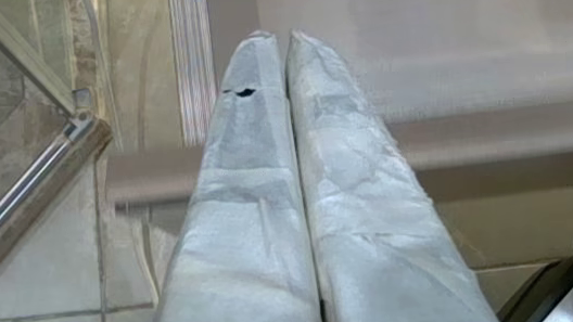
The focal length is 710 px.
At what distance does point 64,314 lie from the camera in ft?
1.19

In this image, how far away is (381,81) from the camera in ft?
0.87

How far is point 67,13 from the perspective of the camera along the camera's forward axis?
1.232ft

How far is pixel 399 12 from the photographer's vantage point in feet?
0.88

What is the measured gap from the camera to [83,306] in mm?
366

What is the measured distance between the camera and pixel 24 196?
0.36 m

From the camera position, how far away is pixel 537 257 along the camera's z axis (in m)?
0.38

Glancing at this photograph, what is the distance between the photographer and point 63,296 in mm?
365
